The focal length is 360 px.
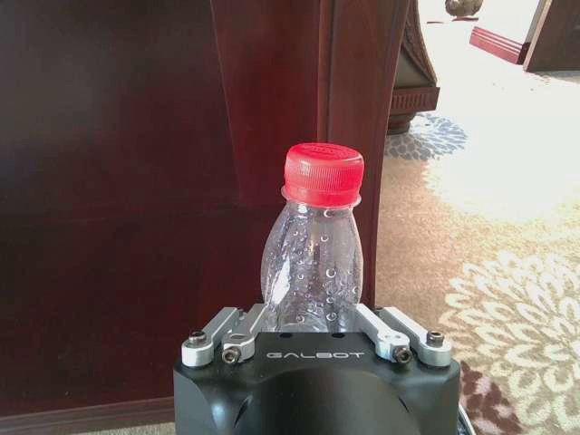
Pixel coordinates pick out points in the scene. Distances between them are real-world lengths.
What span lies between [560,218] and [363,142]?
2.723 feet

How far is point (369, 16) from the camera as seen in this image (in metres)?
0.28

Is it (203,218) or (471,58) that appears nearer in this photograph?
(203,218)

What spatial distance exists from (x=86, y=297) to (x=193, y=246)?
0.22m

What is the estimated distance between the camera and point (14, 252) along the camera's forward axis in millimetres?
755

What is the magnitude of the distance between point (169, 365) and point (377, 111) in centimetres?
46.4

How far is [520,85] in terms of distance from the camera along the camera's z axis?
5.310 feet

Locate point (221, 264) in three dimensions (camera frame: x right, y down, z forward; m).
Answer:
(-0.128, 0.088, 0.708)

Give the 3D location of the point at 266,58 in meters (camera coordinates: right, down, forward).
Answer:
(-0.035, -0.297, 0.649)

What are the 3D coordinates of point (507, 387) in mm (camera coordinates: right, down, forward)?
(362, 274, 576)

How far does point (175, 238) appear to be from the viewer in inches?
30.32

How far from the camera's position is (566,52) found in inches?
64.53

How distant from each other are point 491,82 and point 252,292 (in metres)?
1.64

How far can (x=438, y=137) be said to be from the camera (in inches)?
49.60

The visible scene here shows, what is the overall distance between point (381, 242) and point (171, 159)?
521mm

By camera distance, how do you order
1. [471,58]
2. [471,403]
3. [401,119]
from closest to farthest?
1. [471,403]
2. [401,119]
3. [471,58]

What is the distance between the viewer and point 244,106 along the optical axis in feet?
2.31

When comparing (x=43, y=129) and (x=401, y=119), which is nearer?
(x=43, y=129)

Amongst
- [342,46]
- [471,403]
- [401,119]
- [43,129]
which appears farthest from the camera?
[401,119]

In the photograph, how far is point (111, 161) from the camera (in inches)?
29.60

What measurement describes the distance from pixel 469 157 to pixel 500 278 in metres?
0.53

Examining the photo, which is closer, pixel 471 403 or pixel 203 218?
pixel 471 403

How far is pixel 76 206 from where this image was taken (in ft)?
2.62
